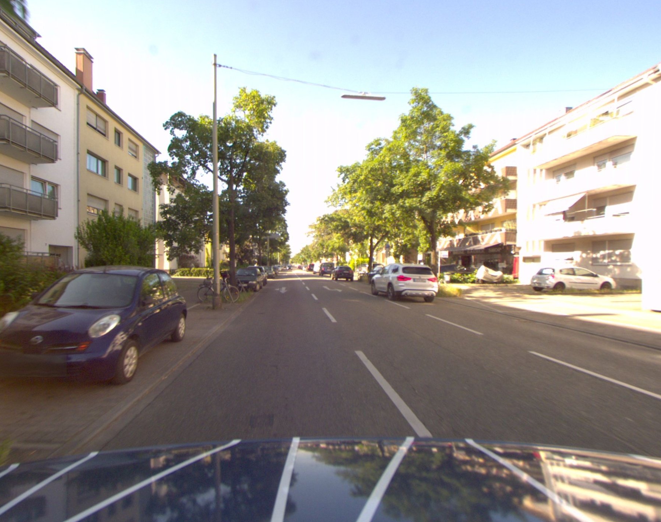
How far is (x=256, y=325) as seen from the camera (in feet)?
30.1

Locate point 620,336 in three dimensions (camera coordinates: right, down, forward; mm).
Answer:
(7194, 1924, 9290)

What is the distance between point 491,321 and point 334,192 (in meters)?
23.2

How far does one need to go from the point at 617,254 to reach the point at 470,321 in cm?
1692

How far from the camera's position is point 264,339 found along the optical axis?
750cm

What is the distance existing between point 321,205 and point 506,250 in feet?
56.6

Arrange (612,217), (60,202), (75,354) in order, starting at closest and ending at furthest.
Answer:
(75,354) → (60,202) → (612,217)

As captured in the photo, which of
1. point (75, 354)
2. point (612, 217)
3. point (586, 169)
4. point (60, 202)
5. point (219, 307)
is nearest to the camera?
point (75, 354)

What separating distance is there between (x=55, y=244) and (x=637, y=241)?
3235 centimetres

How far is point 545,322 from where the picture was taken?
1147cm

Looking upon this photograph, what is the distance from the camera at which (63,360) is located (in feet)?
11.5

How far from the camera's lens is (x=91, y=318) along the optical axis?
425 centimetres

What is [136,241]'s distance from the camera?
1129cm

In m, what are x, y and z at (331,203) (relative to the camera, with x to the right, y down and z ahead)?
(-0.22, -5.72, 33.90)

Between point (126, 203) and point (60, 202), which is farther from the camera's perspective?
point (126, 203)

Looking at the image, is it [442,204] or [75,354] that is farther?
[442,204]

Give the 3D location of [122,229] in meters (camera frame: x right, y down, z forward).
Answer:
(-7.31, -1.10, 11.07)

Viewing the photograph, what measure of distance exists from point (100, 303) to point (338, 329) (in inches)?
214

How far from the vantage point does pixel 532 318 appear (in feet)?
40.4

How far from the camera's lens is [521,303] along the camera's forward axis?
54.9ft

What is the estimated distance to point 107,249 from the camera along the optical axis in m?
10.5

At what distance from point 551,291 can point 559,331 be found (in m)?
11.3
